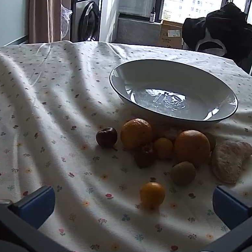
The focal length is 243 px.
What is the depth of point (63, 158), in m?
0.26
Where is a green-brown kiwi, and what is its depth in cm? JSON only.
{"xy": [183, 173], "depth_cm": 25.2}
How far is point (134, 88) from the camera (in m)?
0.41
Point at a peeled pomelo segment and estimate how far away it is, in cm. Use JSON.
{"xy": [230, 162], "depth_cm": 27.6}
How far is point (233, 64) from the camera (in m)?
0.65
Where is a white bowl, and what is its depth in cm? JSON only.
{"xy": [218, 90], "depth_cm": 40.6}
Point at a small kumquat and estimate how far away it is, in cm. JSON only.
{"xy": [152, 194], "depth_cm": 22.4}
